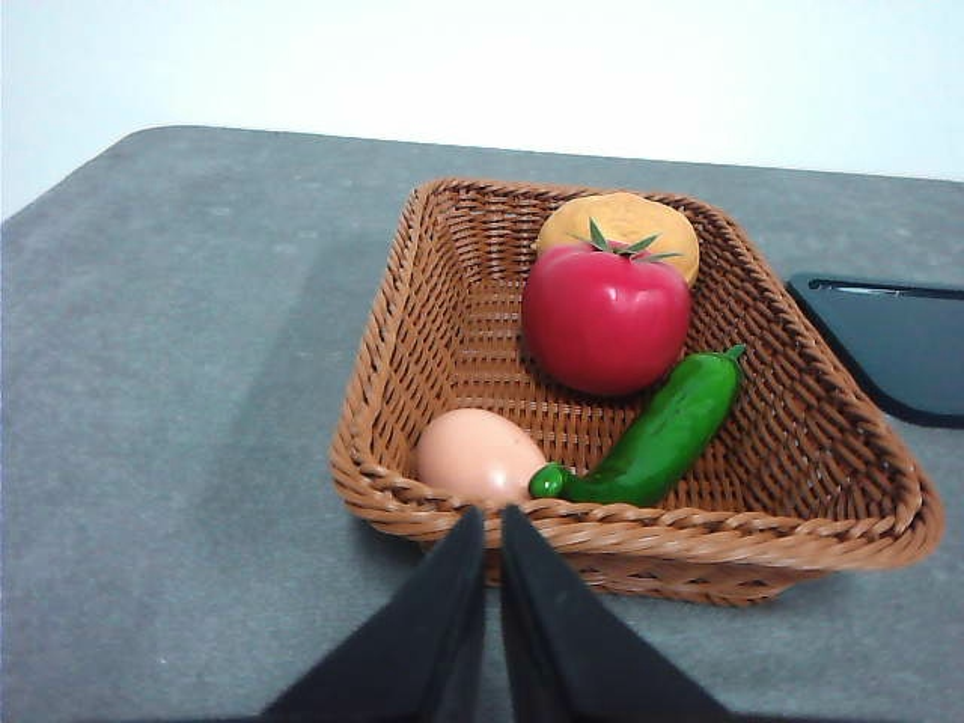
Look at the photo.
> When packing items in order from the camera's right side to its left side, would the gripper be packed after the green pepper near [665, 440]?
Yes.
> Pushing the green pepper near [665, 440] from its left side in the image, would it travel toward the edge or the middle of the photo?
The edge.
